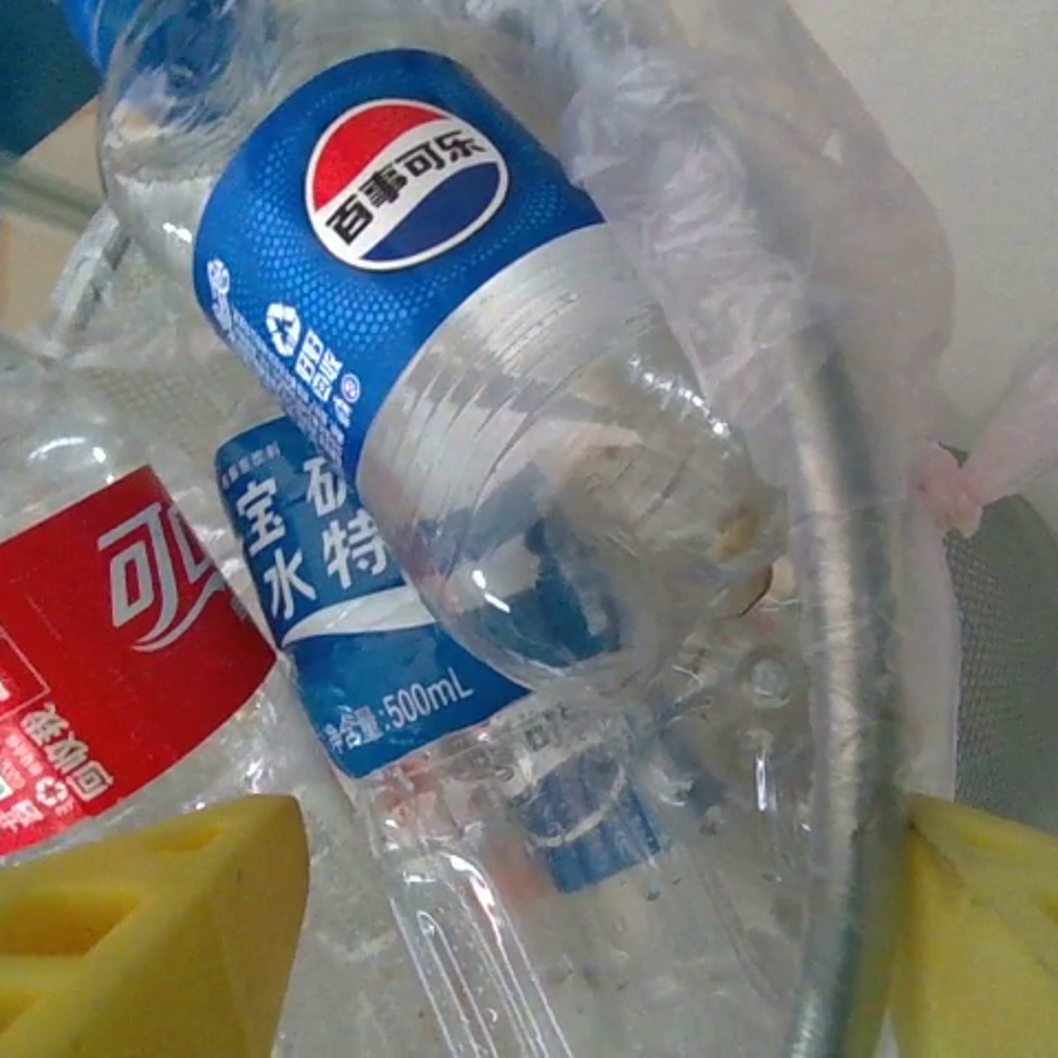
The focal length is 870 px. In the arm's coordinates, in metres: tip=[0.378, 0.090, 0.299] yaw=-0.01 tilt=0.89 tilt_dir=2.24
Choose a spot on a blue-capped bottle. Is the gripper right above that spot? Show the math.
Blue-capped bottle: pixel (327, 166)
Spot straight below the gripper: (1056, 734)
Gap right in the image ≈ -0.030 m
Gap up in the image ≈ 0.084 m
Image right, in the arm's axes = (cos(yaw), sin(yaw)) = (cos(-0.01), sin(-0.01)) = (1.000, -0.010)
Image up, in the arm's axes = (-sin(yaw), cos(yaw)) = (0.010, 1.000)
Move = gap right * image right + gap up * image up = -0.030 * (1.000, -0.010) + 0.084 * (0.010, 1.000) = (-0.029, 0.084) m
Goal = tip + move = (0.378, 0.090) + (-0.029, 0.084) = (0.349, 0.174) m
Length of the move = sqrt((-0.029)^2 + 0.084^2) = 0.089 m
Lined up (within 0.02 m)? 0.089 >= 0.02, so no
